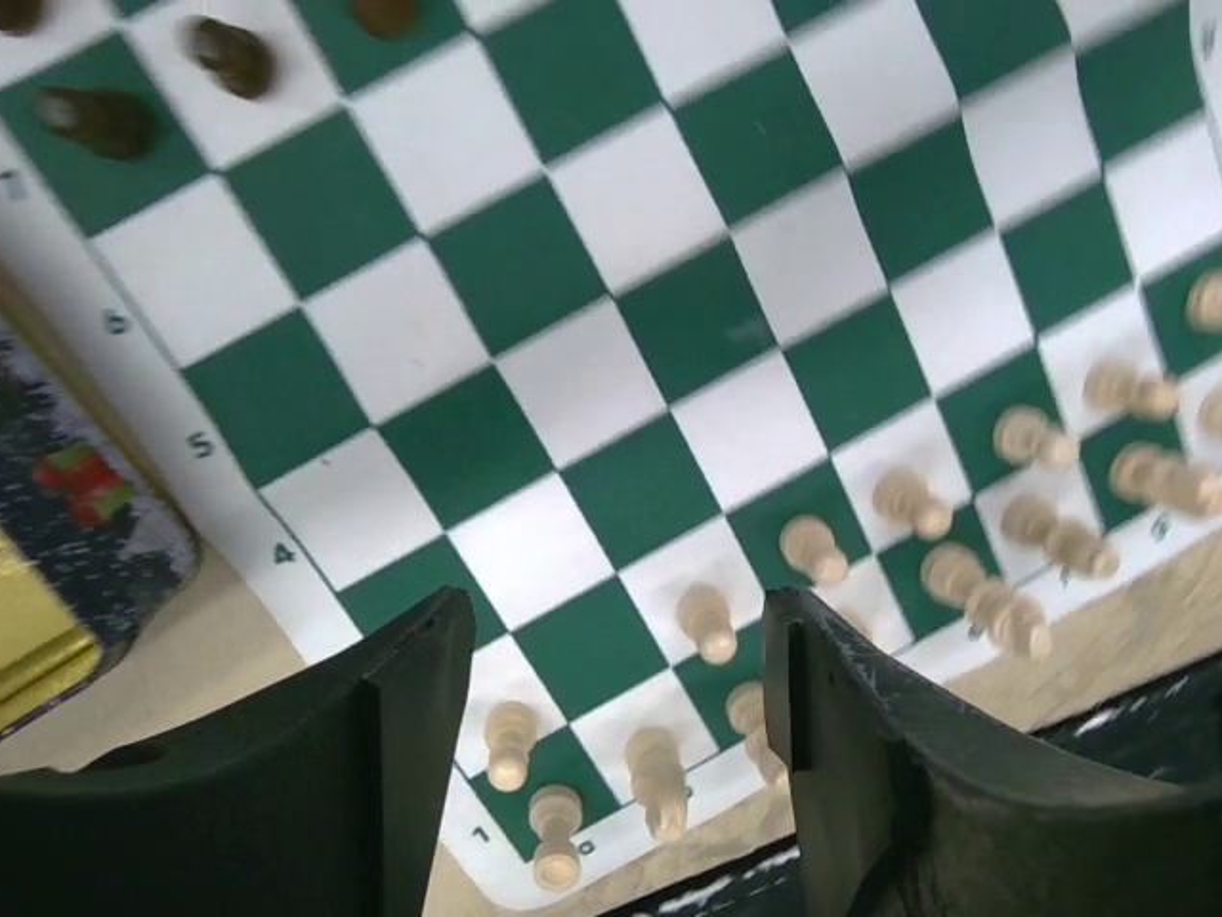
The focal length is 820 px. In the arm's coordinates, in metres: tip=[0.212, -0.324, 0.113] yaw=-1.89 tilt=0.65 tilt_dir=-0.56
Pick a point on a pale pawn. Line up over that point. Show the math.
Pale pawn: pixel (1156, 478)
Spot straight below the gripper: (584, 487)
Gap right in the picture ~ 0.172 m
Gap up in the picture ~ 0.001 m
Picture right, in the arm's axes = (cos(yaw), sin(yaw)) = (cos(-1.89), sin(-1.89)) = (-0.314, -0.949)
Picture up, in the arm's axes = (-sin(yaw), cos(yaw)) = (0.949, -0.314)
Move = gap right * picture right + gap up * picture up = 0.172 * (-0.314, -0.949) + 0.001 * (0.949, -0.314) = (-0.053, -0.164) m
Target = tip + move = (0.212, -0.324) + (-0.053, -0.164) = (0.159, -0.488) m
Length of the move = sqrt((-0.053)**2 + (-0.164)**2) = 0.172 m
Lined up to begin with (within 0.02 m)? 0.172 >= 0.02, so no
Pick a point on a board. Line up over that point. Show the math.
Board: pixel (526, 306)
Spot straight below the gripper: (584, 487)
Gap right in the picture ~ -0.015 m
Gap up in the picture ~ 0.052 m
Picture right, in the arm's axes = (cos(yaw), sin(yaw)) = (cos(-1.89), sin(-1.89)) = (-0.314, -0.949)
Picture up, in the arm's axes = (-sin(yaw), cos(yaw)) = (0.949, -0.314)
Move = gap right * picture right + gap up * picture up = -0.015 * (-0.314, -0.949) + 0.052 * (0.949, -0.314) = (0.054, -0.002) m
Target = tip + move = (0.212, -0.324) + (0.054, -0.002) = (0.266, -0.326) m
Length of the move = sqrt(0.054**2 + (-0.002)**2) = 0.054 m
Lined up to begin with (within 0.02 m)? 0.054 >= 0.02, so no
